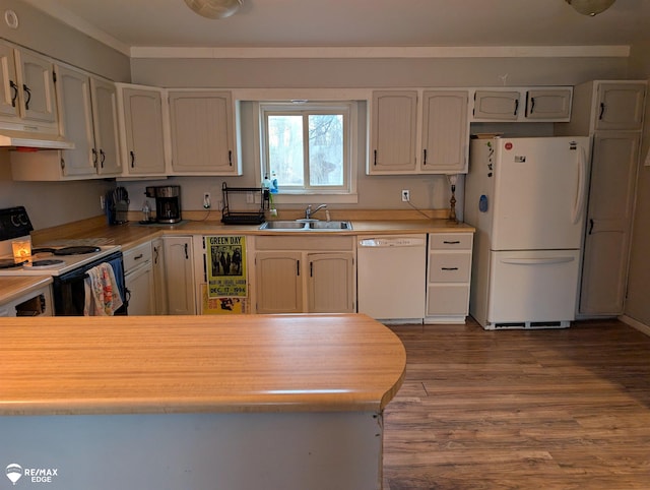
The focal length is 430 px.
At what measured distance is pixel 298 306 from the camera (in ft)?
12.1

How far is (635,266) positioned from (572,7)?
223cm

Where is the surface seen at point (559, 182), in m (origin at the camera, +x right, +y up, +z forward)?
(1.86, 0.50, 3.43)

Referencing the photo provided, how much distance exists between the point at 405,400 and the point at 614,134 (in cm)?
281

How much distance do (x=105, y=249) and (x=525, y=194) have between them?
10.2 feet

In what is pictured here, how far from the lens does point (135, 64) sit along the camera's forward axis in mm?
3820

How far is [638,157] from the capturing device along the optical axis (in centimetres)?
360

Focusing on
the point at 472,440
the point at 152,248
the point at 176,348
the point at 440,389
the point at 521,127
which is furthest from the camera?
the point at 521,127

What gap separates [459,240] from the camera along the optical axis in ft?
11.9

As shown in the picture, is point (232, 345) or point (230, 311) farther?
point (230, 311)

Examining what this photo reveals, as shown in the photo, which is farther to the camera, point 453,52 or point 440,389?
point 453,52

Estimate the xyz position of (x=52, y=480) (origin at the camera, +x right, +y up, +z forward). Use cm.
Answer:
(-62, -53, 98)

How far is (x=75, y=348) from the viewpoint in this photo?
1.17 metres

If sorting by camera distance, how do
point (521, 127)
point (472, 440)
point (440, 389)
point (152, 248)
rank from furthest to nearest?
point (521, 127)
point (152, 248)
point (440, 389)
point (472, 440)

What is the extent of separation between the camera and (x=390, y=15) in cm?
301

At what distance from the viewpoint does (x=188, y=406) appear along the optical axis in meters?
0.91

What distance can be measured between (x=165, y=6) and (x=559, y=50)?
10.7 feet

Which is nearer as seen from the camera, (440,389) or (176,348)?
(176,348)

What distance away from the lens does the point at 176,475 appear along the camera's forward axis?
3.26 feet

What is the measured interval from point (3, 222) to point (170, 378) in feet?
7.26

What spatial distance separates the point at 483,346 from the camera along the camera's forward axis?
132 inches

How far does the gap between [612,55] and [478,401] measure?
10.9 ft

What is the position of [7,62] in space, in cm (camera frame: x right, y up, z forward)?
(-169, 97, 230)
